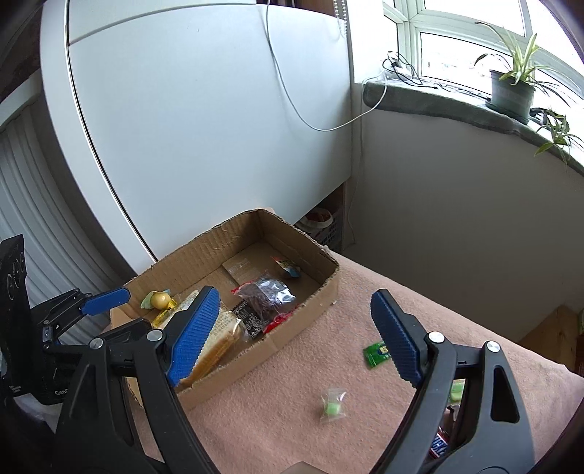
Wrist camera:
In the real scene, the pink cloth at pixel column 445, row 323 and the green sachet at pixel column 376, row 354 are separated by 99 mm, point to point.
The estimated depth of the green sachet at pixel column 376, row 354 from the camera is 201 mm.
Relative to the camera, the pink cloth at pixel column 445, row 323 sits at a depth of 210 mm.
The distance between the camera and the spot at pixel column 341, row 77 comes out to 486 mm.
